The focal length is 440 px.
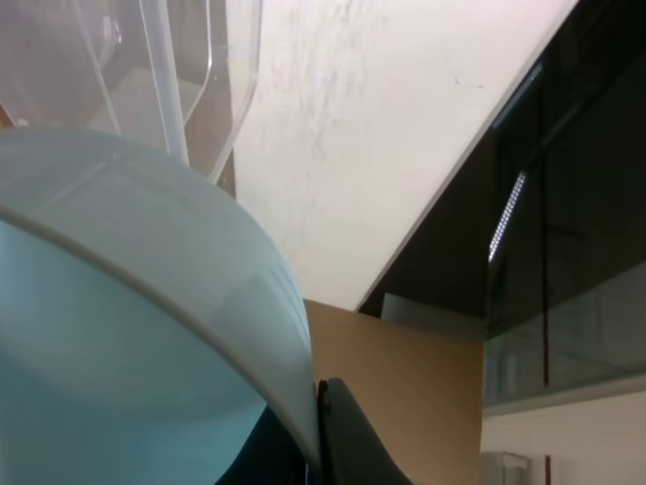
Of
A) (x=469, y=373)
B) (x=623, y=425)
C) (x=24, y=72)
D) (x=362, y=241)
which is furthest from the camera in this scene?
(x=623, y=425)

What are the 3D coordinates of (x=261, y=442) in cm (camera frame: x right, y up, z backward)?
(-0.9, -2.9, -6.4)

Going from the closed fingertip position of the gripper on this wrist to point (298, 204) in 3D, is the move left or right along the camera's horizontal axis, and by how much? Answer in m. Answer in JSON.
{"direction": "left", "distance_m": 0.047}

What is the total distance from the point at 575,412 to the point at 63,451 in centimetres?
230.6

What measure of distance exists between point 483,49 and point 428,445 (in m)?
1.031

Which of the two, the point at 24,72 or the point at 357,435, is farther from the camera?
the point at 24,72

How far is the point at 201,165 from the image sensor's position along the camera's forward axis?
0.902ft

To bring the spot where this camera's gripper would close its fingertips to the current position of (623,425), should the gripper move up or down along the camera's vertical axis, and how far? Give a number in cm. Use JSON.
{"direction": "down", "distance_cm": 71.7}

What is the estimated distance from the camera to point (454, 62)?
521 millimetres

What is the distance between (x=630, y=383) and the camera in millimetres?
1670

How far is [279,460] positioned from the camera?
6.0 cm

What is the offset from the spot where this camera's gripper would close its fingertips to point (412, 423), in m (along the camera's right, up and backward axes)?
(0.248, -0.463, -1.107)

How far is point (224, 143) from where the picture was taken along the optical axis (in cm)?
28.8

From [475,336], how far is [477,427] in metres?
0.270

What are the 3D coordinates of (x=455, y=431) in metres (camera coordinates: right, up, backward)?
(0.364, -0.520, -1.203)

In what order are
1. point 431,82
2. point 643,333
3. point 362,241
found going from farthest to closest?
point 643,333 > point 362,241 > point 431,82

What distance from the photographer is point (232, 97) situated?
307 millimetres

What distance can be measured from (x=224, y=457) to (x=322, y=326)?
1176 millimetres

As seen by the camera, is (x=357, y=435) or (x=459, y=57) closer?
(x=357, y=435)

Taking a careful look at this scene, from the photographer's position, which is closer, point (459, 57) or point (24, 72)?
point (24, 72)

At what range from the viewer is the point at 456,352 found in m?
1.323

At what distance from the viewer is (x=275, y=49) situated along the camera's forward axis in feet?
1.804

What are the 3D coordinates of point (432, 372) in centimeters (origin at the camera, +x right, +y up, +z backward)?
(31.9, -37.9, -128.2)

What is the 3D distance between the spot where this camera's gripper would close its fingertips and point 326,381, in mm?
12

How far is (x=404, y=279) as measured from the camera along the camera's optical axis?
1344 mm

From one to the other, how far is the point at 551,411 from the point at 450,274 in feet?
4.198

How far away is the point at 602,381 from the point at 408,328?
3.461 ft
